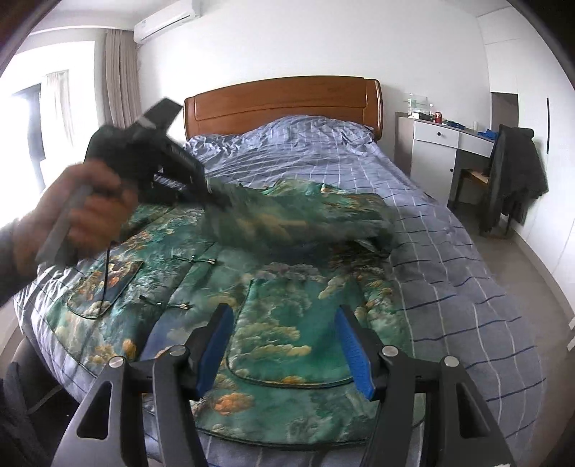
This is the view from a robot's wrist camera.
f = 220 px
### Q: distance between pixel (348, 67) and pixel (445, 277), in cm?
I get 200.0 cm.

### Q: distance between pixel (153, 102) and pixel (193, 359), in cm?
I get 285.7 cm.

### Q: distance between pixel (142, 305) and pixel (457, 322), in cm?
I get 40.7 cm.

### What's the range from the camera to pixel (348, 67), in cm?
Looks like 139.2 cm.

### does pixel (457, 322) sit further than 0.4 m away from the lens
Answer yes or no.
no

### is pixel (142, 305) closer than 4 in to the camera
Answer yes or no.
no

